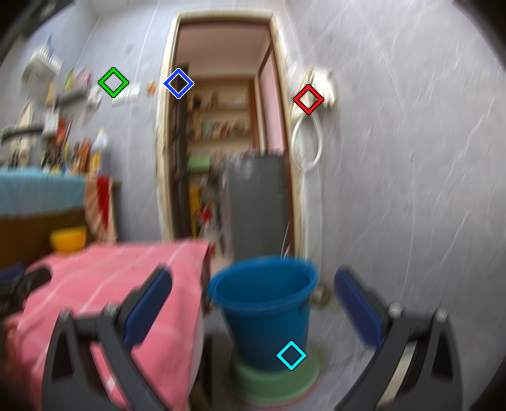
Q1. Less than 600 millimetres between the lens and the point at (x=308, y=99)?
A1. no

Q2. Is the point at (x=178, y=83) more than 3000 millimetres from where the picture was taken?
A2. no

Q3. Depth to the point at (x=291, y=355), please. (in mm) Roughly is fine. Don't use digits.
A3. three hundred eighty-eight millimetres

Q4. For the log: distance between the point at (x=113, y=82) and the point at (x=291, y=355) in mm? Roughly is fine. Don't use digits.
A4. one thousand four hundred ninety-four millimetres

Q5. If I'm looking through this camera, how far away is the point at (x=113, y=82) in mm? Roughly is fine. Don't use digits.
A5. seven hundred thirty-seven millimetres

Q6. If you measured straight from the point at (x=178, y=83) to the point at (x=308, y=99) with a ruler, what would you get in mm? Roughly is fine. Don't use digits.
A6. one thousand four hundred eighty-one millimetres

